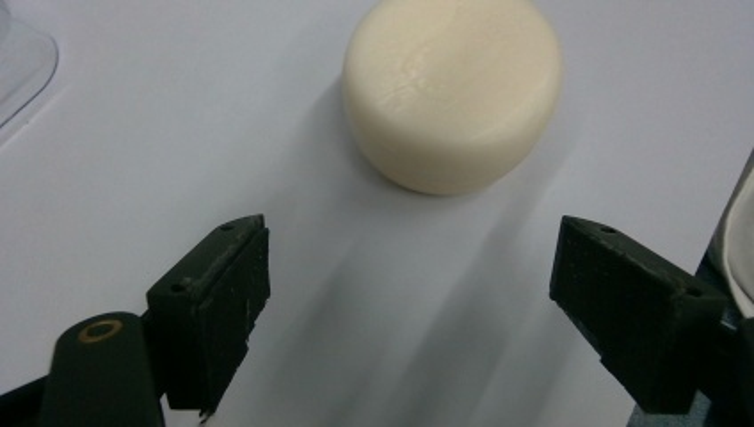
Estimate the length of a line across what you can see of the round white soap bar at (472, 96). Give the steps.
Actual span ≈ 5.9 cm
Endpoints: (345, 96), (555, 96)
Apparent span = 555 - 345 = 210 px
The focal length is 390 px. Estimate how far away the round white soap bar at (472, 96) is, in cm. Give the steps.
Depth = focal length × actual span / apparent span = 390 × 5.9 / 210 = 11.0 cm
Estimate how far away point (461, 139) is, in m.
0.101
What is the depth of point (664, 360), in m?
0.065
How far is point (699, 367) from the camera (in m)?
0.064
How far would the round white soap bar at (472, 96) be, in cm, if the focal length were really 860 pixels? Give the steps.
Depth = focal length × actual span / apparent span = 860 × 5.9 / 210 = 24.2 cm
